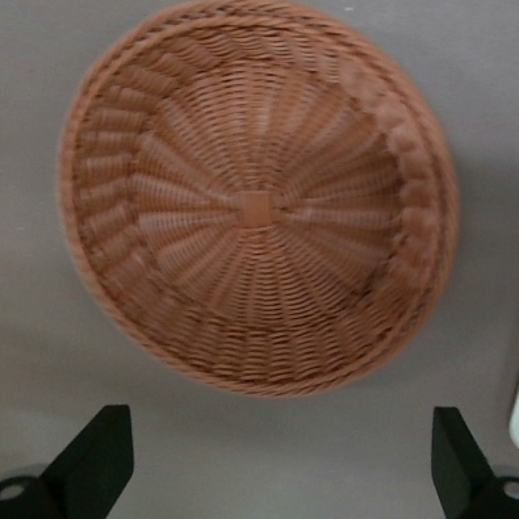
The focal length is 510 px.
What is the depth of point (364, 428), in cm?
47.3
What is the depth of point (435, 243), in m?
0.345
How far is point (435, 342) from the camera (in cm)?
43.2
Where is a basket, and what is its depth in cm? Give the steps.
Pixel: (258, 185)
Edges: (59, 196), (457, 196)
Size in pixels = 457 − 59 = 398 px
True size ≈ 28.7 cm
Depth = focal length × true size ÷ size in pixels = 510 × 28.7 ÷ 398 = 36.8 cm
